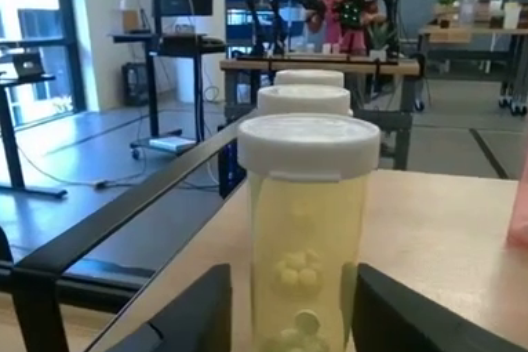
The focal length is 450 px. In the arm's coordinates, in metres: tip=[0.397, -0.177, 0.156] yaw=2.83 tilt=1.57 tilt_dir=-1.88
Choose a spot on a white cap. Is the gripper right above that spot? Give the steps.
White cap: at (309, 149)
Spot straight below the gripper: (297, 280)
Offset right in the picture ~ 0.000 m
Offset up in the picture ~ -0.021 m, ignoring height (the point only appears above the landing spot because of the viewpoint)
Picture right, in the arm's axes = (cos(yaw), sin(yaw)) = (cos(2.83), sin(2.83)) = (-0.952, 0.307)
Picture up, in the arm's axes = (-sin(yaw), cos(yaw)) = (-0.307, -0.952)
Move = offset right * picture right + offset up * picture up = 0.000 * (-0.952, 0.307) + (-0.021) * (-0.307, -0.952) = (0.006, 0.020) m
Goal = tip + move = (0.397, -0.177) + (0.006, 0.020) = (0.403, -0.157) m
Length of the move = sqrt(0.006**2 + 0.020**2) = 0.021 m
Lined up (within 0.02 m)? 0.021 >= 0.02, so no
